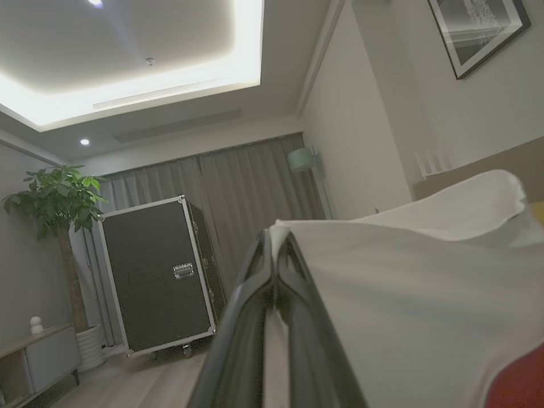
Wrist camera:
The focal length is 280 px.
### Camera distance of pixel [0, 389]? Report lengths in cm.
162.7 cm

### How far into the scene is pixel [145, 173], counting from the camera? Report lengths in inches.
136.6 in

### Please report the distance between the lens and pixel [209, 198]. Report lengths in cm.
349.0 cm

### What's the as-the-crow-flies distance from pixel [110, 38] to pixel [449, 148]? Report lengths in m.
2.530 m

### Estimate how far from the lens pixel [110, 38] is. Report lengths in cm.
212.4 cm

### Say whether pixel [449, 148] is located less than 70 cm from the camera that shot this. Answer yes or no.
No

